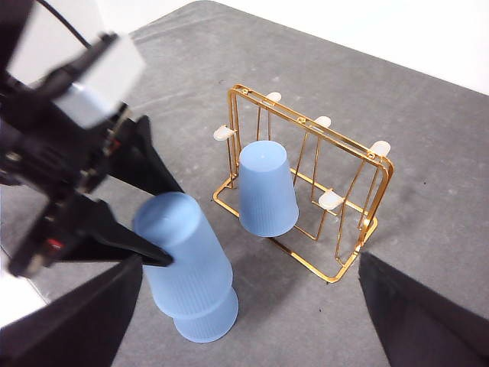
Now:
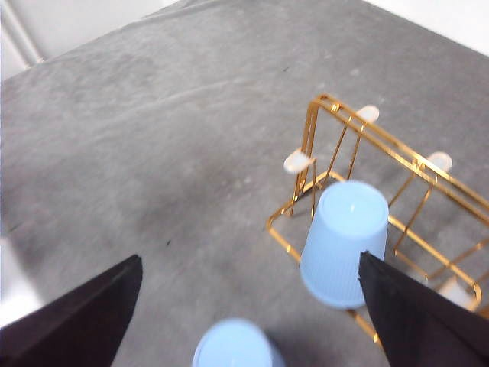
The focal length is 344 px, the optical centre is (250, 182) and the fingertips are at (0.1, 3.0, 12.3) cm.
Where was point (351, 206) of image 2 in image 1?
[261, 155]
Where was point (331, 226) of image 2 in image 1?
[248, 167]
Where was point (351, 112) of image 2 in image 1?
[261, 96]
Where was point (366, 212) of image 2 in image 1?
[271, 156]
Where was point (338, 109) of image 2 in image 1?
[248, 92]
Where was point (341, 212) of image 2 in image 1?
[254, 159]
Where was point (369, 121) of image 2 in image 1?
[274, 101]
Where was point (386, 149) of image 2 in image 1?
[282, 114]
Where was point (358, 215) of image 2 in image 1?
[266, 158]
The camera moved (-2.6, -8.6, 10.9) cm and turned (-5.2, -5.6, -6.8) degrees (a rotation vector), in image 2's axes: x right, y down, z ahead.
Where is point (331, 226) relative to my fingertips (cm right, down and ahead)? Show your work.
Same point in image 1: (248, 167)
Lens distortion: small
With the camera's turn undone = (248, 167) rotated by (5.2, 5.6, 6.8) degrees = (285, 137)
Shift in y = 137 - 226 = -89 px
Pixels from centre = 137 - 182 = -45 px
Depth = (focal length * move down - pixels from centre * move ahead) / shift = (344 * (-8.6) - (-45) * 10.9) / (-89) = (-2958.4 - (-490.5)) / (-89) = -2467.9 / (-89) = 27.7 cm
Right of the camera = (x - centre x) * depth / focal length = (331 - 250) * 27.7 / 344 = 6.5 cm
Down from the camera = (y - centre y) * depth / focal length = (226 - 182) * 27.7 / 344 = 3.5 cm
From the fingertips = (right, down, depth) - fingertips = (6.5, 3.5, 27.7) - (0.1, 3.0, 12.3) = (6.4, 0.5, 15.4) cm
Would closing now pinch that exact spot? no
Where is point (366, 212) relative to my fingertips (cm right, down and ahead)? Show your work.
Same point in image 1: (271, 156)
Lens distortion: small
With the camera's turn undone = (271, 156) rotated by (5.2, 5.6, 6.8) degrees = (310, 129)
Shift in y = 129 - 212 = -83 px
Pixels from centre = 129 - 182 = -53 px
Depth = (focal length * move down - pixels from centre * move ahead) / shift = (344 * (-8.6) - (-53) * 10.9) / (-83) = (-2958.4 - (-577.7)) / (-83) = -2380.7 / (-83) = 28.7 cm
Right of the camera = (x - centre x) * depth / focal length = (366 - 250) * 28.7 / 344 = 9.7 cm
Down from the camera = (y - centre y) * depth / focal length = (212 - 182) * 28.7 / 344 = 2.5 cm
From the fingertips = (right, down, depth) - fingertips = (9.7, 2.5, 28.7) - (0.1, 3.0, 12.3) = (9.6, -0.5, 16.4) cm
Would closing now pinch that exact spot? no
